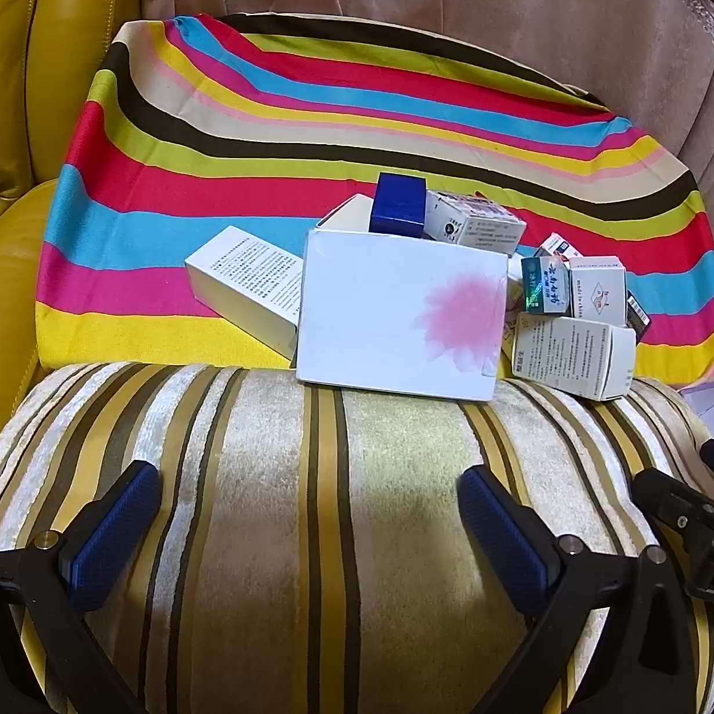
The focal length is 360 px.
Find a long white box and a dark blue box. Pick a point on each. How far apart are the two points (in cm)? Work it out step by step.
Long white box: at (252, 283), depth ≈ 18.7 cm
Dark blue box: at (397, 206), depth ≈ 17.0 cm
Offset in the image plane ≈ 8.5 cm
Depth offset = 18.7 - 17.0 = 1.7 cm
Distance = √(offset in the image plane² + depth offset²) = √(8.5² + 1.7²) = 8.7 cm
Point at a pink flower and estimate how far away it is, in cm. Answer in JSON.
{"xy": [466, 315], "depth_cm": 13.8}
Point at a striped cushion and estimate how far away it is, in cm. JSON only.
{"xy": [316, 510], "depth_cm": 9.9}
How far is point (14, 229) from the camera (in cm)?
22.4
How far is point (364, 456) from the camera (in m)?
0.115
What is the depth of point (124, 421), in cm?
12.5
